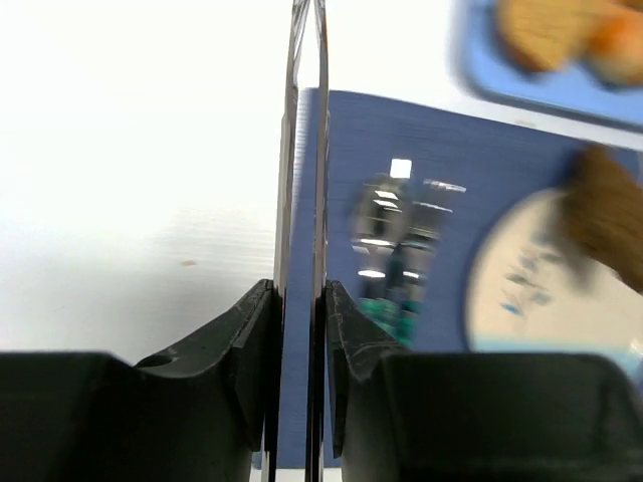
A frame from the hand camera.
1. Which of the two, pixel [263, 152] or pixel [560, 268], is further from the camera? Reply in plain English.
Checking pixel [263, 152] against pixel [560, 268], the farther from the camera turns out to be pixel [560, 268].
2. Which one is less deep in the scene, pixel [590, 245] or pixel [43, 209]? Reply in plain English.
Looking at pixel [590, 245] and pixel [43, 209], what sits nearer the lens is pixel [43, 209].
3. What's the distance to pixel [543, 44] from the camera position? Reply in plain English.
The camera sees pixel [543, 44] at a depth of 30.6 cm.
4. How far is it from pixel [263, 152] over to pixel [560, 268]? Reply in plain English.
distance from pixel [263, 152] to pixel [560, 268] is roughly 27.9 cm
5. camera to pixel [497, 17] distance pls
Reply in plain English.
From where the picture was taken, pixel [497, 17] is about 30.5 cm away.
